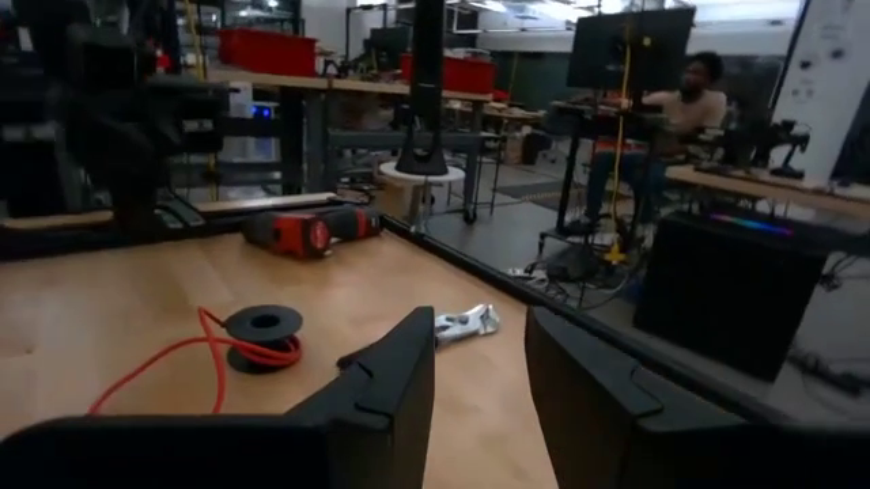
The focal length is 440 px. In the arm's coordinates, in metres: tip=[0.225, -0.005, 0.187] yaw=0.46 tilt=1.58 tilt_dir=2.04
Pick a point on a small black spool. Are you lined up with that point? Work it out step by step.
Small black spool: pixel (264, 325)
Where the gripper would land if lowered straight down: below the picture
Gap right in the picture ≈ -0.167 m
Gap up in the picture ≈ 0.269 m
Picture right, in the arm's axes = (cos(yaw), sin(yaw)) = (cos(0.46), sin(0.46)) = (0.896, 0.444)
Picture up, in the arm's axes = (-sin(yaw), cos(yaw)) = (-0.444, 0.896)
Move = gap right × picture right + gap up × picture up = -0.167 × (0.896, 0.444) + 0.269 × (-0.444, 0.896) = (-0.269, 0.167) m
Goal = tip + move = (0.225, -0.005) + (-0.269, 0.167) = (-0.044, 0.162) m
Distance to move = √((-0.269)² + 0.167²) = 0.317 m
Lined up (within 0.02 m)? 0.317 ≥ 0.02, so no
